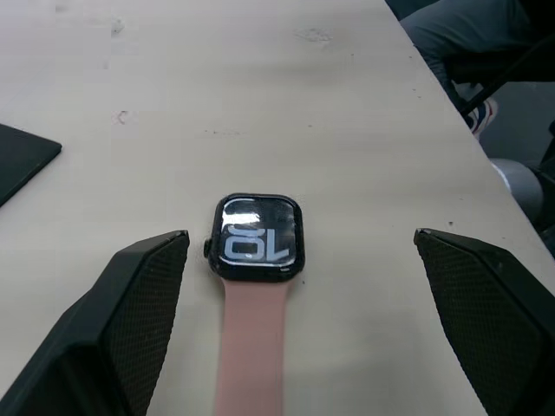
Seen from the camera, the spot at (81, 307) lies at a depth of 6.2 cm.
Between the spot at (244, 284) and the spot at (81, 307), the distance is 6.5 cm.
Of the spot at (308, 336) and the spot at (514, 280), the more distant from the viewpoint is the spot at (308, 336).
The 3D distance between the spot at (308, 336) and the spot at (226, 290) comes to 3.2 cm.
The distance from the camera to the spot at (226, 290) is 12.0 cm.
Relative to the camera, the spot at (244, 284) sits at a depth of 12.1 cm.
The spot at (279, 293) has a depth from the camera of 11.8 cm.
The depth of the spot at (236, 333) is 11.2 cm.
